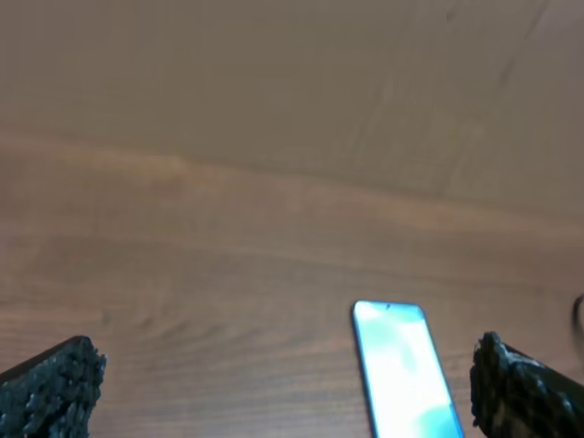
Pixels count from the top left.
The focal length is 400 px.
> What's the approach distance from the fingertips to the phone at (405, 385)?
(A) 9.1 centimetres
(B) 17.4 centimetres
(B)
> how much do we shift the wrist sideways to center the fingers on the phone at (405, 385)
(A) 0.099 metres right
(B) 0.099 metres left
(A)
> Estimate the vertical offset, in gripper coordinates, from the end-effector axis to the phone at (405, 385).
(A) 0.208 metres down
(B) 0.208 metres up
(A)
